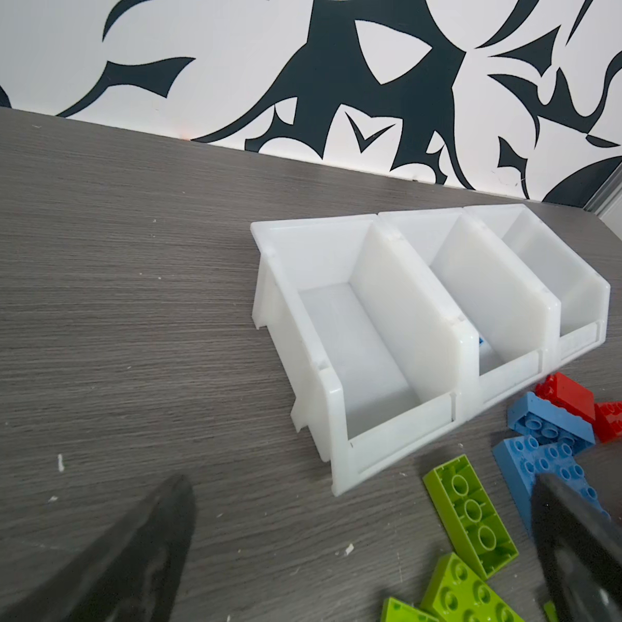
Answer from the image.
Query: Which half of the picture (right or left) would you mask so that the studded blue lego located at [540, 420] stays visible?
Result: Left.
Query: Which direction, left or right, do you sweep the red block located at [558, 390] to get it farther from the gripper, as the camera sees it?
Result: Right.
